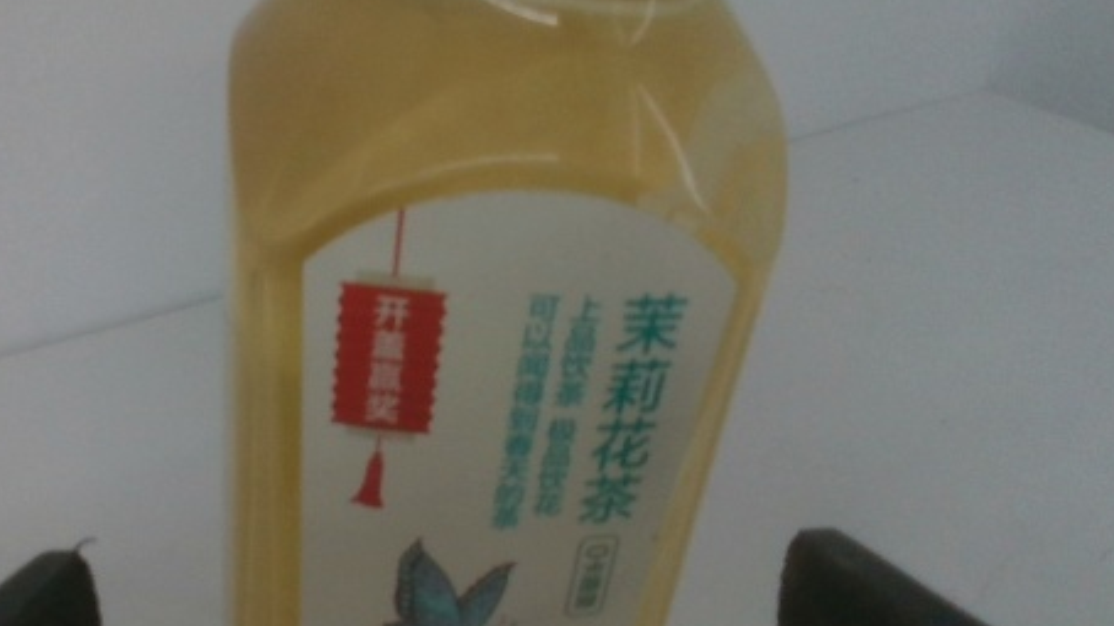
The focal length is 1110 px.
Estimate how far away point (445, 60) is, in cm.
33.5
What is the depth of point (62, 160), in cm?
28.0
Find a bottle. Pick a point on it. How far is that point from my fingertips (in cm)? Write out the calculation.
Where the fingertips would meet: pixel (446, 611), depth ≈ 11.9 cm
Bottle: pixel (467, 416), depth ≈ 11.5 cm
Ahead = object depth - fingertip depth = 11.5 - 11.9 = -0.4 cm
Right of the fingertips ≈ 0.2 cm
Down from the fingertips ≈ -2.1 cm
Distance = √(ahead² + right² + down²) = √((-0.4)² + 0.2² + (-2.1)²) = 2.1 cm
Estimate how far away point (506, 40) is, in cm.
34.7
